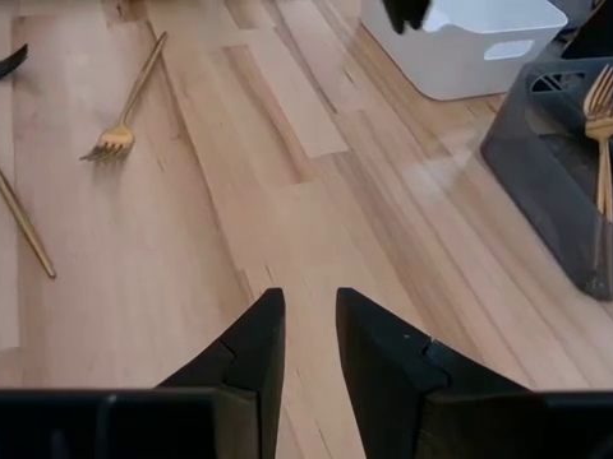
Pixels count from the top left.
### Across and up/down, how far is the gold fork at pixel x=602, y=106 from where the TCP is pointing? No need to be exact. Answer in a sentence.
In the plane at right angles to the fingers, the tool must move to align with the gold fork at pixel x=602, y=106 by 28 centimetres right and 3 centimetres up.

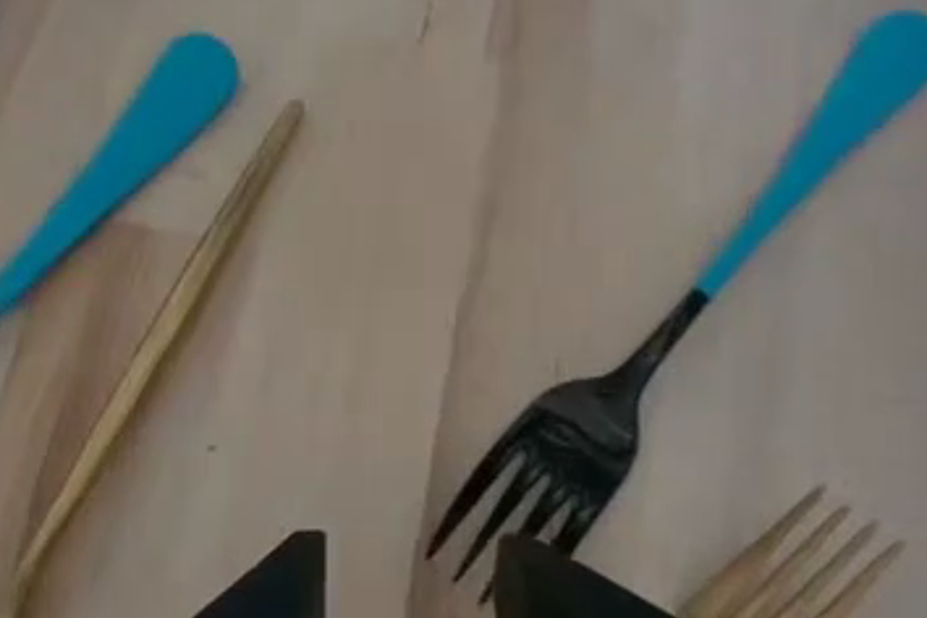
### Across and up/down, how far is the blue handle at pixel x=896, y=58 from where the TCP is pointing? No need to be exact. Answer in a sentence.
In the plane at right angles to the fingers, the tool must move to align with the blue handle at pixel x=896, y=58 by 13 centimetres right and 7 centimetres up.

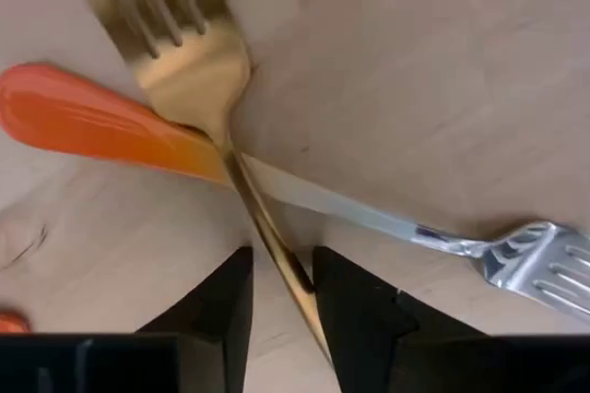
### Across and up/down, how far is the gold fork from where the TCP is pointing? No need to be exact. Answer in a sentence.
In the plane at right angles to the fingers, the tool must move to align with the gold fork by 3 centimetres left and 6 centimetres up.

